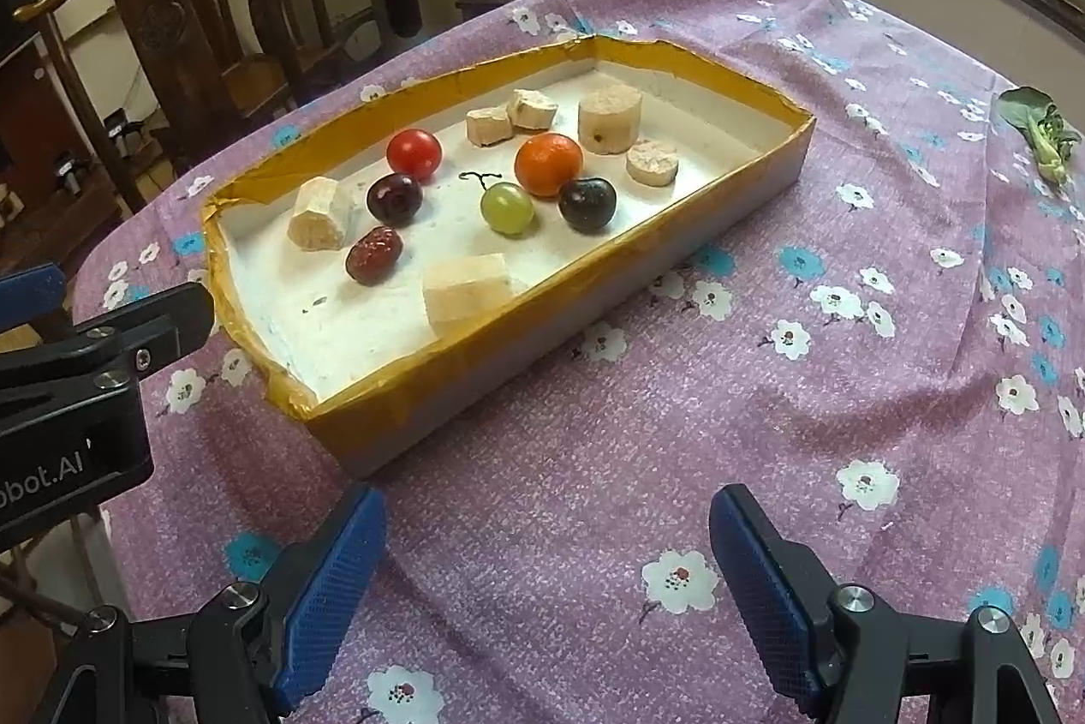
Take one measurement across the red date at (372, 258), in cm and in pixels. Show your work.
Real size ≈ 3.0 cm
Endpoints: (352, 278), (398, 233)
Size in pixels = sqrt((398 - 352)^2 + (278 - 233)^2) = 64 px
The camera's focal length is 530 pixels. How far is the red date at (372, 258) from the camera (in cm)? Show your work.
Distance = focal length * real size / size in pixels = 530 * 3.0 / 64 = 24.8 cm
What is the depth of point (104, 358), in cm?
7.7
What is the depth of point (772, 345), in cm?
20.9
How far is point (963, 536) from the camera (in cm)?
15.0
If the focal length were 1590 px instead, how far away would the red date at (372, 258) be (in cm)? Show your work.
Distance = focal length * real size / size in pixels = 1590 * 3.0 / 64 = 74.5 cm
